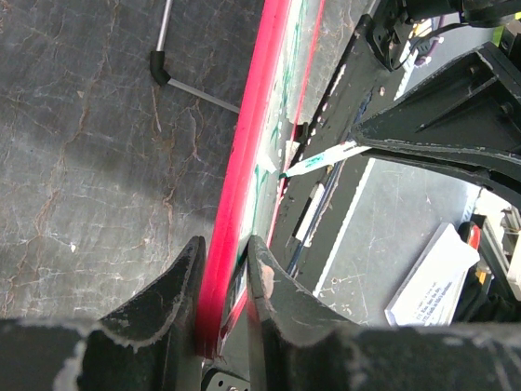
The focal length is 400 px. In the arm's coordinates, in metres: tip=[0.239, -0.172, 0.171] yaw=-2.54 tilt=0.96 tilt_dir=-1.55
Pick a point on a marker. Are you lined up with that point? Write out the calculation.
Marker: at (340, 152)
Going straight down, the gripper lands at: (76, 197)
Offset right in the image ≈ 0.128 m
Offset up in the image ≈ 0.031 m
Image right, in the arm's axes = (cos(yaw), sin(yaw)) = (cos(-2.54), sin(-2.54)) = (-0.824, -0.566)
Image up, in the arm's axes = (-sin(yaw), cos(yaw)) = (0.566, -0.824)
Move = offset right · image right + offset up · image up = 0.128 · (-0.824, -0.566) + 0.031 · (0.566, -0.824) = (-0.088, -0.098) m
Target = tip + move = (0.239, -0.172) + (-0.088, -0.098) = (0.151, -0.270) m
Length of the move = √((-0.088)² + (-0.098)²) = 0.132 m
Lined up (within 0.02 m)? 0.132 ≥ 0.02, so no
